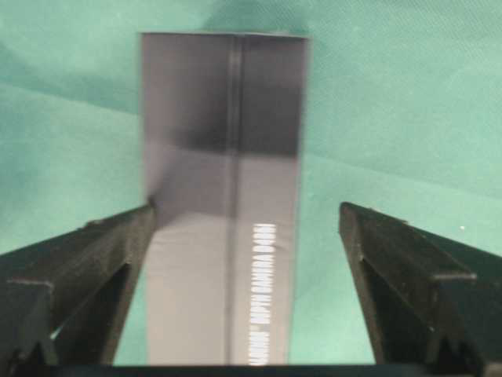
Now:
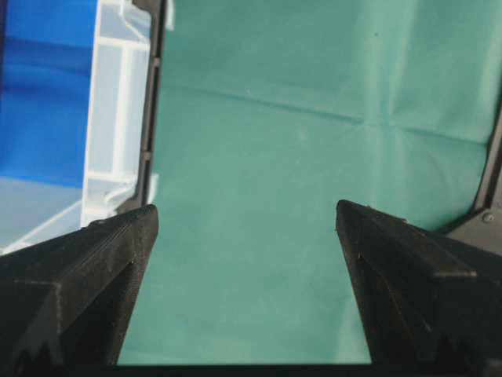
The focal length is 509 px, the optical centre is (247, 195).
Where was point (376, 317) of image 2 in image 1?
on the gripper
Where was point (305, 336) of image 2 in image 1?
out of view
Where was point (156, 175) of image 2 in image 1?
out of view
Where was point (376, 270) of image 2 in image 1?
on the gripper
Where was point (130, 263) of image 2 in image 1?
on the gripper
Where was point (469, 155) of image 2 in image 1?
out of view
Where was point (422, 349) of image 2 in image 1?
on the gripper
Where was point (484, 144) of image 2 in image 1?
out of view
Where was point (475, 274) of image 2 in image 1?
on the gripper
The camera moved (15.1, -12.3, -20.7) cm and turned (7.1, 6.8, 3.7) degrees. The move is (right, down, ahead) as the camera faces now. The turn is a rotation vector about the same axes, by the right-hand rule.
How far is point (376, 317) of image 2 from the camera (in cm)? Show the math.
In image 1: it moves with the camera, so can't triangulate
Depth by eye: about 13.4 cm
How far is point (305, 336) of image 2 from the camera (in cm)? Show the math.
In image 1: out of view, so can't triangulate
Depth by eye: about 45.7 cm
